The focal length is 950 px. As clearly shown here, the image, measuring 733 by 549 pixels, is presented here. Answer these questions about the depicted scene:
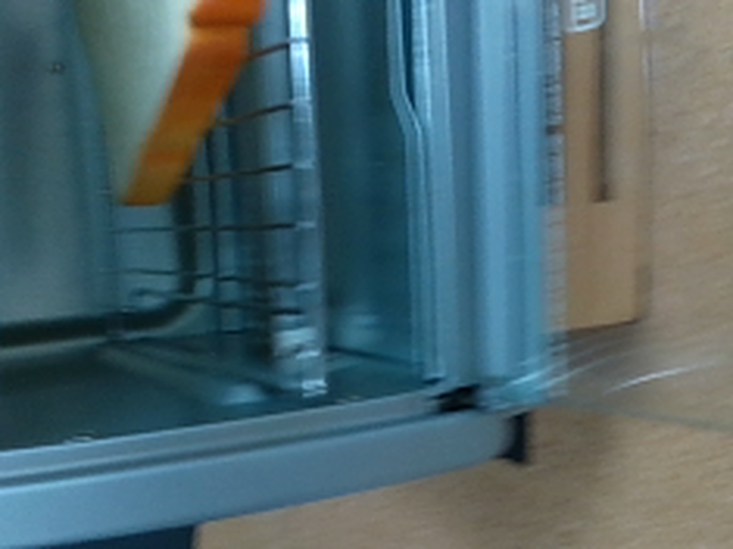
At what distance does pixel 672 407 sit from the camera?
1.114ft

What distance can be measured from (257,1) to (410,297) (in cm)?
11.7

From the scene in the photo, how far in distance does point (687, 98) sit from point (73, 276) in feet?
0.994

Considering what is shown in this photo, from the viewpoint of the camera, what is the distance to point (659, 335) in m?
0.342

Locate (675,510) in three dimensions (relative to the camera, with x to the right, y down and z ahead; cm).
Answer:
(11.1, 8.5, 34.1)

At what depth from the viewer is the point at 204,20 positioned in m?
0.296

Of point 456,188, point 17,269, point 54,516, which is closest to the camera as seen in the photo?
point 54,516

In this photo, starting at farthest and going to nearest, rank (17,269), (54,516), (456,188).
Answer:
1. (17,269)
2. (456,188)
3. (54,516)

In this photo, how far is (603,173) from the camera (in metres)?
0.335

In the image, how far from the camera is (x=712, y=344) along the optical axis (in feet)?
1.058

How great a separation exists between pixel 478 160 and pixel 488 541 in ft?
0.686

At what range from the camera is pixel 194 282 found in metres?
0.501

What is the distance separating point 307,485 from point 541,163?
12.1 cm

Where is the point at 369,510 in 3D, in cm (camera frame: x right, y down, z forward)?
(0.2, 13.3, 53.4)

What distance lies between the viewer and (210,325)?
0.490 metres

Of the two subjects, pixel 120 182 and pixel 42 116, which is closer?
pixel 120 182

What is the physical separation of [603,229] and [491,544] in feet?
0.579

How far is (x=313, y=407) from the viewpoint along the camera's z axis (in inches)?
11.50

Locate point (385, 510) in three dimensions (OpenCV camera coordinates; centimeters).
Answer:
(1.0, 12.9, 52.0)

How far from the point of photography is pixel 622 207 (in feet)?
1.113

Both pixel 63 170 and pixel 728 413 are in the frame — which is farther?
pixel 63 170

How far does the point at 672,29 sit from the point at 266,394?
0.608 ft

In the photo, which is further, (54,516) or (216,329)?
(216,329)
